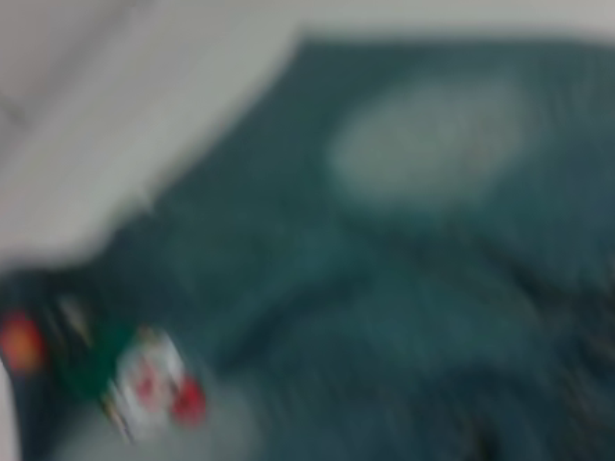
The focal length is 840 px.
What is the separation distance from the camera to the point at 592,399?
318 mm

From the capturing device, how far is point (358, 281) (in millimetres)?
435

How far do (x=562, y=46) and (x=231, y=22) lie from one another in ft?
1.20

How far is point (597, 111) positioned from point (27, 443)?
382 millimetres

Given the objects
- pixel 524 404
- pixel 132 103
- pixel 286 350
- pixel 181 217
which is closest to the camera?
pixel 524 404

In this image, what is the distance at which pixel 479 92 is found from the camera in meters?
0.47

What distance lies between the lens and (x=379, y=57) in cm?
55.8

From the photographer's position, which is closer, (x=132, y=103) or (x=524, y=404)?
(x=524, y=404)

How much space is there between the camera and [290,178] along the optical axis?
538 millimetres

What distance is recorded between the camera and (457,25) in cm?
53.1

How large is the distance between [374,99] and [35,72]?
19.88 inches

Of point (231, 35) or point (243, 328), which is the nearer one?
point (243, 328)

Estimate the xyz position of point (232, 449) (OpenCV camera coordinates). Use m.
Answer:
(-0.037, 0.108, 0.415)

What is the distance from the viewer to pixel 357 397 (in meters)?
0.39

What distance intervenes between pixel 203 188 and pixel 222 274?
97 mm

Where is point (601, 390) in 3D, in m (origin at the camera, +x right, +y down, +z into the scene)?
(0.112, 0.061, 0.318)

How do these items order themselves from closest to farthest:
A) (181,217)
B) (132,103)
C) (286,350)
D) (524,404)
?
(524,404), (286,350), (181,217), (132,103)

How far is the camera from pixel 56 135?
82.6 cm

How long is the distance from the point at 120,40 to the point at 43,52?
0.290 feet

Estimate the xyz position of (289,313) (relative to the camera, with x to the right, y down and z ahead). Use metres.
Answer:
(-0.010, 0.044, 0.449)

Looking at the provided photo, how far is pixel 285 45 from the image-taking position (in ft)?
2.16

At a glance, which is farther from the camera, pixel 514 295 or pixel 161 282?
pixel 161 282

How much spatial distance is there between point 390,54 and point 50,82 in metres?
0.50
